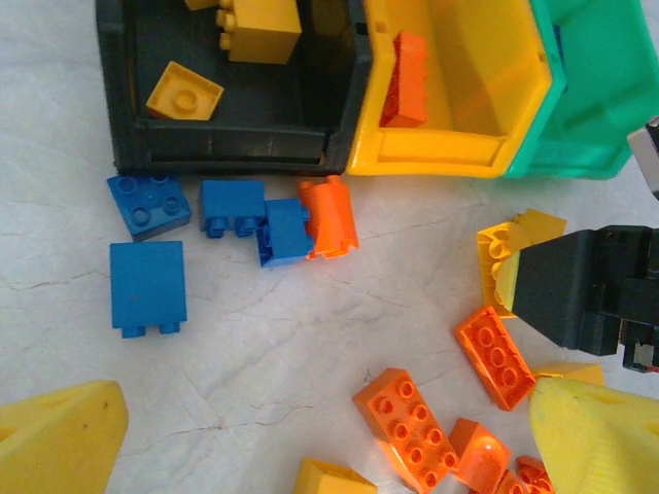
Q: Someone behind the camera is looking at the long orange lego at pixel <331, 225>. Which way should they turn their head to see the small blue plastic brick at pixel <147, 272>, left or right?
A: left
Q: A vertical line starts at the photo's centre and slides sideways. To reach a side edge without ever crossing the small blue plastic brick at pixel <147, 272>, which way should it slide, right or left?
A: right
